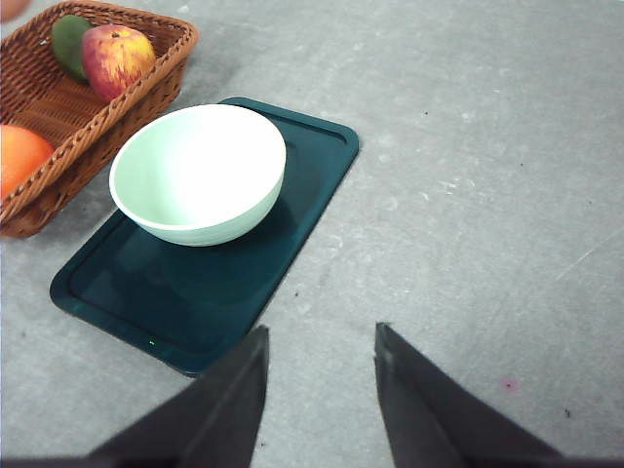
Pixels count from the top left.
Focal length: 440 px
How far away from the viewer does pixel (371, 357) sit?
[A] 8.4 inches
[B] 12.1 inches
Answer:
B
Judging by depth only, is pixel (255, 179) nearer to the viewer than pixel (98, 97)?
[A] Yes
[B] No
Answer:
A
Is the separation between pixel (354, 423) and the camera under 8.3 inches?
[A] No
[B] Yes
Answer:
A
